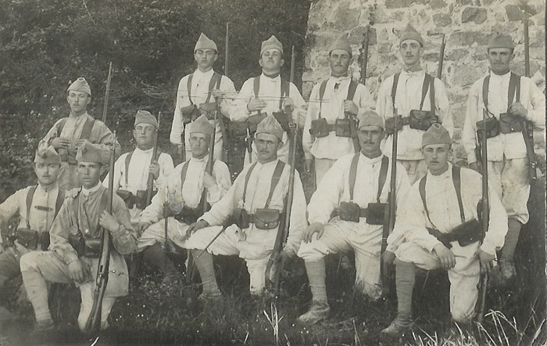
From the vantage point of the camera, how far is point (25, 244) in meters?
7.25

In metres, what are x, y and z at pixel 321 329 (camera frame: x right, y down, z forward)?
(0.42, 1.37, 7.11)

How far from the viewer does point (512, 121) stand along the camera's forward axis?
7090 millimetres

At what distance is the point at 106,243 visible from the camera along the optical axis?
23.7ft

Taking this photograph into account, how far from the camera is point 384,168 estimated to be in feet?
23.2

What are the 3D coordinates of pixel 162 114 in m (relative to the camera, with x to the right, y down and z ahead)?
(-1.02, -0.53, 7.43)

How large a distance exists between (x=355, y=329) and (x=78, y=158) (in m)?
2.91

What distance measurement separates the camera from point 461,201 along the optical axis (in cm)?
696

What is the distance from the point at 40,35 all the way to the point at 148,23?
101 cm

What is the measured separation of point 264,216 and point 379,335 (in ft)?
4.71

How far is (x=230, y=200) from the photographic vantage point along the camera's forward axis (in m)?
7.22

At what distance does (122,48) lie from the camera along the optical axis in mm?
7523

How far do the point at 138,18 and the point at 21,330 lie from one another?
3028 millimetres

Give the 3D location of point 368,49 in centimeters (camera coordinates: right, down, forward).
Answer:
(89, -115, 756)

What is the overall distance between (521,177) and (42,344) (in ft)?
14.7

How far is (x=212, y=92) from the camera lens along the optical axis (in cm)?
744

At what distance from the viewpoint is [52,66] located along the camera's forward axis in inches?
294

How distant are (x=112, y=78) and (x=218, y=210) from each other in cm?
157
